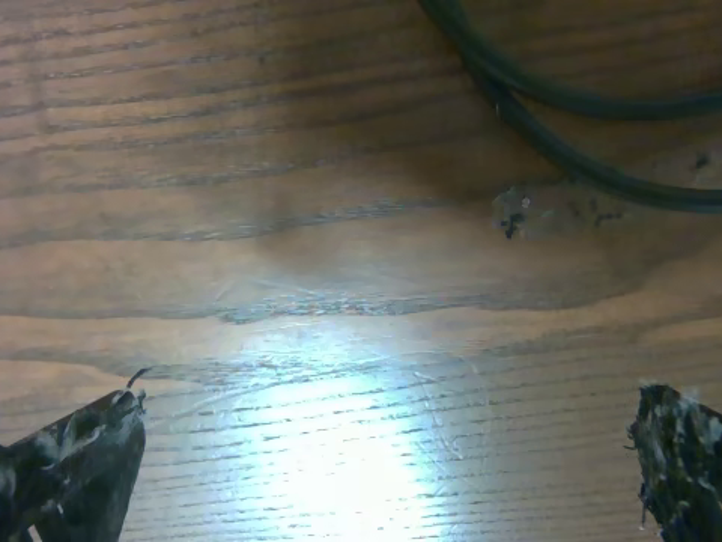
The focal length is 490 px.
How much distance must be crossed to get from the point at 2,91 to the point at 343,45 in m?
0.10

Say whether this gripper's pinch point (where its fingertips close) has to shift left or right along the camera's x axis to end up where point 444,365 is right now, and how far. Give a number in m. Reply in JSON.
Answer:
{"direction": "right", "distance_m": 0.023}

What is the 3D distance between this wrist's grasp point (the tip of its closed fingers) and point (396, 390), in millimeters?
61

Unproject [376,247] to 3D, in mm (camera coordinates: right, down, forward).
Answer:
(5, -7, 147)

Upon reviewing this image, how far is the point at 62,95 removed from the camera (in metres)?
0.15

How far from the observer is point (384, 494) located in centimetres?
16.3

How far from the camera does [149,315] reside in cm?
15.7

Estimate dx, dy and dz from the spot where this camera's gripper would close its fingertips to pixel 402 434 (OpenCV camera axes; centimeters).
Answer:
(1.0, 1.8, 6.3)

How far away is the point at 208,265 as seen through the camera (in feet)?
0.50

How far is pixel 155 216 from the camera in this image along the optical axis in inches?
5.94

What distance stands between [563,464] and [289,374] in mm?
93

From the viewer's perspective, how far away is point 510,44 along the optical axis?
0.13 m

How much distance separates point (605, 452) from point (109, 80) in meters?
0.19

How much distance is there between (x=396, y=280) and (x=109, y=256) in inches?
3.55

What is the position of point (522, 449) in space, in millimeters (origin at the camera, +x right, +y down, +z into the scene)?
(52, 58, 155)

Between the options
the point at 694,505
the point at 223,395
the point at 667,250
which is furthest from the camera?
the point at 223,395

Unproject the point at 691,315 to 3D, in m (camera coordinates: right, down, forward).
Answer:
(0.100, 0.013, 0.142)

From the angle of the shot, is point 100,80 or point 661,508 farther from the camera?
point 100,80

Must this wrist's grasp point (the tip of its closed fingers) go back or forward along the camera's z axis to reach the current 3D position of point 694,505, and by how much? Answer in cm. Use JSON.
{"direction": "back", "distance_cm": 1.9}

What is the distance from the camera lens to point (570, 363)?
148 mm

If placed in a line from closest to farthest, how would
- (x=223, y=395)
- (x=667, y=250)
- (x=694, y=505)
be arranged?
(x=694, y=505) → (x=667, y=250) → (x=223, y=395)

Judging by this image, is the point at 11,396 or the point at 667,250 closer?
the point at 667,250

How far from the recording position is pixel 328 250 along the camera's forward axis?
0.15 metres

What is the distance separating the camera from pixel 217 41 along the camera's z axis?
5.49 inches

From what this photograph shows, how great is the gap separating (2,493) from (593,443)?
0.500 feet

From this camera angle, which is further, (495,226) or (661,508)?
(495,226)

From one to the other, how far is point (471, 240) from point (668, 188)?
58mm
